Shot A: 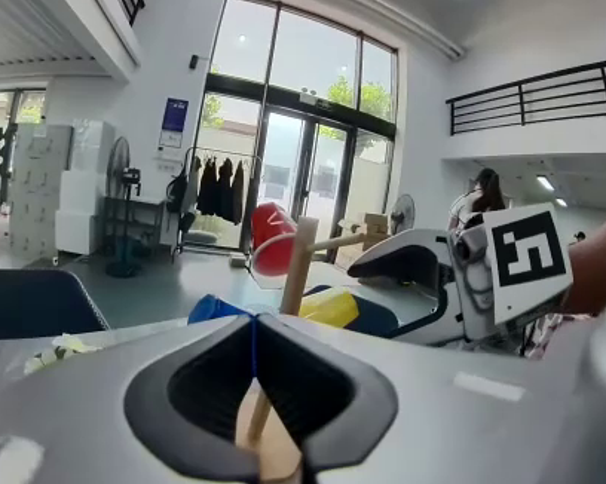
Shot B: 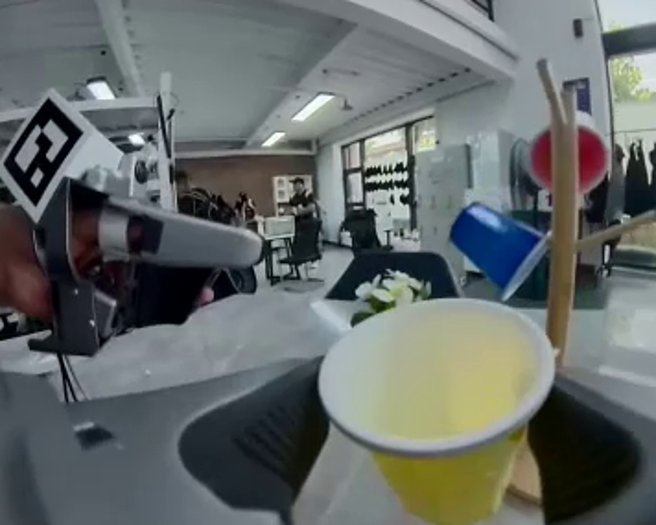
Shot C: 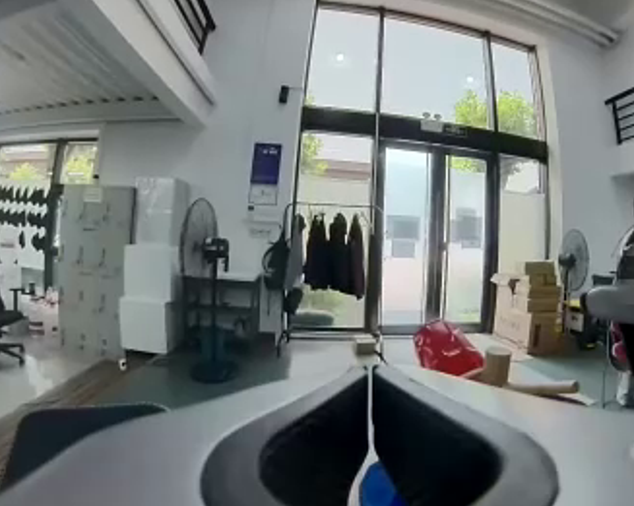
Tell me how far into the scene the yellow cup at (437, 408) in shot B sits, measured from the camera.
The depth is 0.07 metres.
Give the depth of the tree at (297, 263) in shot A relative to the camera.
Around 0.23 metres.
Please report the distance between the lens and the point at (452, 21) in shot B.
Somewhere near 1.76 metres.
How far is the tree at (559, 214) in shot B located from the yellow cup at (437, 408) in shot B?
Around 0.18 metres.
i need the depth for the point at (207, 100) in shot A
It's about 2.62 metres away.
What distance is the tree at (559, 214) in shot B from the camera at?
I'd say 0.16 metres.
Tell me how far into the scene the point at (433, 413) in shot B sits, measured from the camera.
Close to 0.07 metres.
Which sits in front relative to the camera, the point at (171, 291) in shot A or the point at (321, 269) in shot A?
That's the point at (171, 291) in shot A.
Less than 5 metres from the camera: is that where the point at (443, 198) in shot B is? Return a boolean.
true
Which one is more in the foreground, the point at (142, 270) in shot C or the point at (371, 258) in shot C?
Should be the point at (142, 270) in shot C.
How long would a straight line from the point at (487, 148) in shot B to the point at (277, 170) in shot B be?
Close to 4.66 metres.
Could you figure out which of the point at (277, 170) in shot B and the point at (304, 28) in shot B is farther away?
The point at (277, 170) in shot B is further.
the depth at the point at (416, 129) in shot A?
Close to 3.85 metres.
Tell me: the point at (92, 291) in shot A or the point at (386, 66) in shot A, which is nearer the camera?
The point at (92, 291) in shot A, I think.
